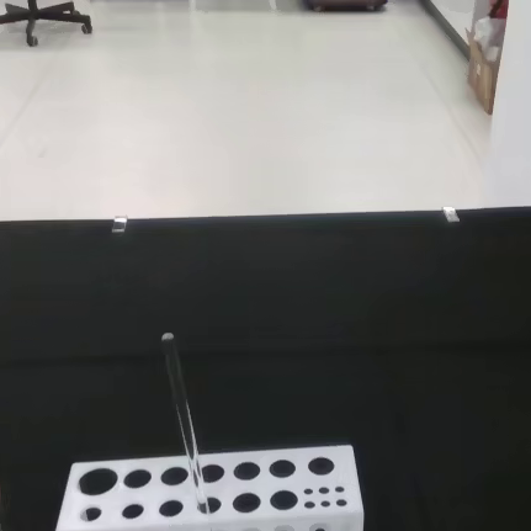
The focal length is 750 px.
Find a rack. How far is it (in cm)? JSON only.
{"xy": [212, 519], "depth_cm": 56.3}
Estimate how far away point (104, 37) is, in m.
3.964
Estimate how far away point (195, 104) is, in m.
3.227
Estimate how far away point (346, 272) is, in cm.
102.4
